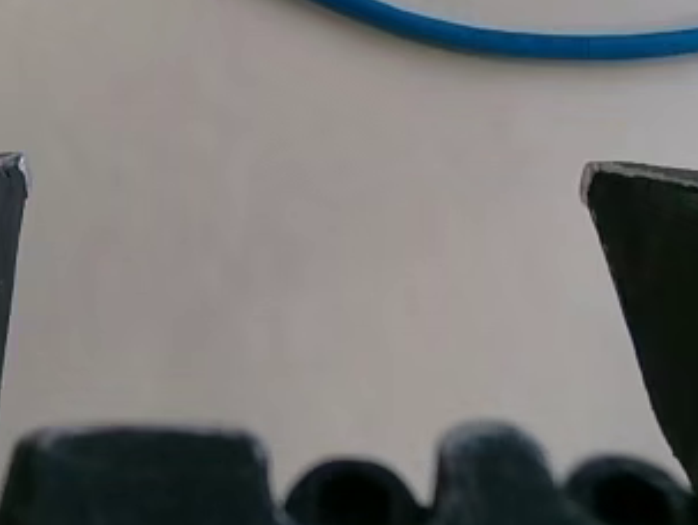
Report the depth value at point (104, 146). Use centimetres.

15.9 cm

Which is the more faraway one, point (388, 238) or point (680, 272)?

point (388, 238)

which is deeper point (143, 242) or point (683, 127)

point (683, 127)

Find the real distance, not the image one, between point (206, 362) and point (683, 127). Use centimetres.

10.1 cm

In terms of distance to the camera, which is greater: point (206, 362) or point (639, 113)?

point (639, 113)

Estimate how far point (680, 272) lies from point (104, 146) in the physical scene. Use centimetres.

10.5 cm

